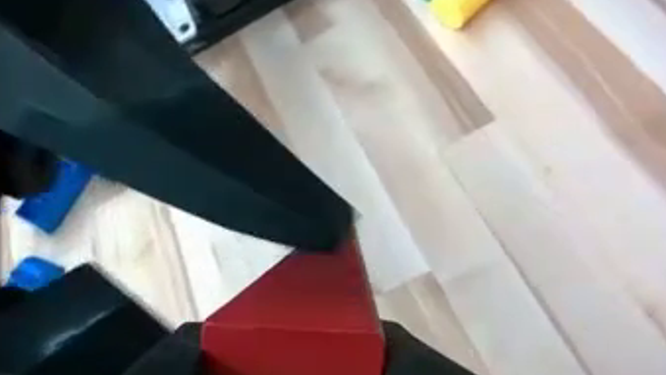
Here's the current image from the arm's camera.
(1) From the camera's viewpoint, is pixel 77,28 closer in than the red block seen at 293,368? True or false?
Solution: false
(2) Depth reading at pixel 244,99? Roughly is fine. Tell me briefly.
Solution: Estimated at 53 cm.
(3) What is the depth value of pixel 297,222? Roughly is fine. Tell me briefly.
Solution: 9 cm or so.
